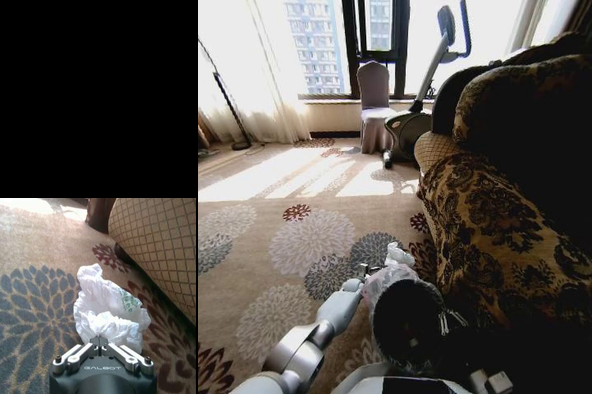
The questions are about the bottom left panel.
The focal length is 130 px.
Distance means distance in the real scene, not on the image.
Euclidean pixel <50, 216>–pixel <35, 326> - 61.1 cm.
depth to pixel <36, 335> - 27.3 cm.
direct distance pixel <122, 278>–pixel <70, 236> - 30.6 cm.
camera depth of pixel <122, 278> - 55.4 cm.
spatial distance pixel <36, 335> to pixel <73, 325> - 8.5 cm.
